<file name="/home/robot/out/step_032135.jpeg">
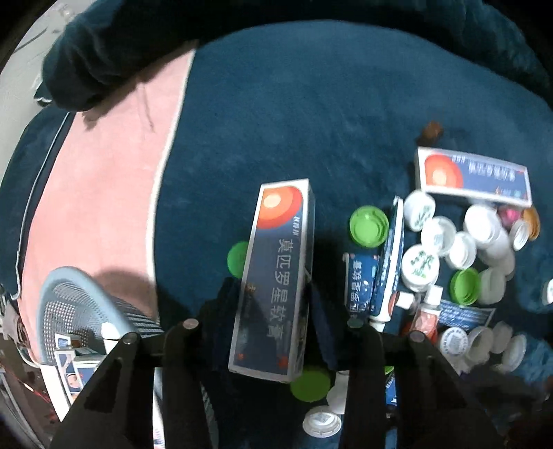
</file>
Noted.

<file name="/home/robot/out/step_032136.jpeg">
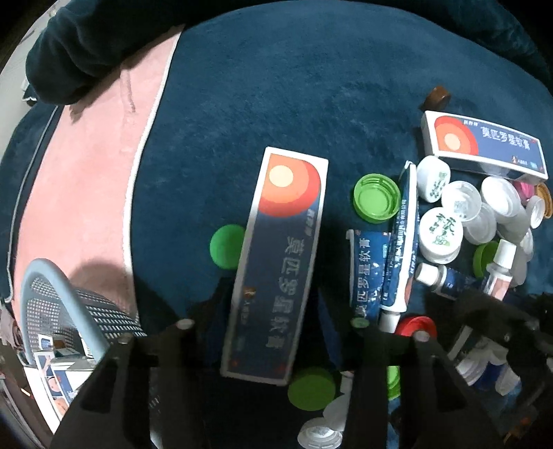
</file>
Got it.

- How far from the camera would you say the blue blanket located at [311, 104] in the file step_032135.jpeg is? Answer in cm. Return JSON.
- {"answer_cm": 19}
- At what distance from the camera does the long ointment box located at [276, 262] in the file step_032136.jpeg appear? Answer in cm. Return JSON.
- {"answer_cm": 10}
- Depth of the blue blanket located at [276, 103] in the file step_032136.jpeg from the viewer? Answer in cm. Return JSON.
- {"answer_cm": 15}
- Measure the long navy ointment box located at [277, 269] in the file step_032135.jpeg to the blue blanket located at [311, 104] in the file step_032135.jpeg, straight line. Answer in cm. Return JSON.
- {"answer_cm": 18}
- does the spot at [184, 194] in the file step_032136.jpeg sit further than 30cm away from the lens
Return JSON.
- {"answer": false}
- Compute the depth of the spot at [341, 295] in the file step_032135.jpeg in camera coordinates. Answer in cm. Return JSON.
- {"answer_cm": 14}
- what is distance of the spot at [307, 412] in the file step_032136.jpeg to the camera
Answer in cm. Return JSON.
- {"answer_cm": 10}
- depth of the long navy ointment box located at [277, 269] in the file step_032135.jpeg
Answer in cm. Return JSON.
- {"answer_cm": 11}
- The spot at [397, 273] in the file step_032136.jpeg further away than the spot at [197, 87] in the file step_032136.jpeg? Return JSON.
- {"answer": false}
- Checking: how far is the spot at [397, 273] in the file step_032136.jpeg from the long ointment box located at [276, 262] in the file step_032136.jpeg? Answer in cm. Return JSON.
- {"answer_cm": 7}
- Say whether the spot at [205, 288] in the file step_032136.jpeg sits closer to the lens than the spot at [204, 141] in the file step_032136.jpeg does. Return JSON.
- {"answer": true}
